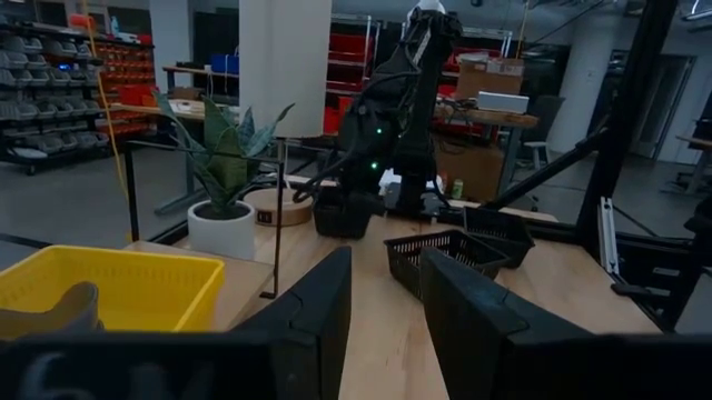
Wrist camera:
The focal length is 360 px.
The estimated depth of point <216, 33> from the camera is 444.9 centimeters.
Along the camera's viewing axis, point <546, 230> is 81.2 centimeters out.
The picture puts point <261, 321> at a depth of 6.2 centimeters.
From the lens, point <452, 352> is about 8.2 centimeters away.
The depth of point <664, 278> is 73.1 centimeters.
From the lens, point <500, 79> is about 243.4 centimeters away.
The real-world distance between point <546, 230> and point <216, 33> is approximately 477.6 centimeters.
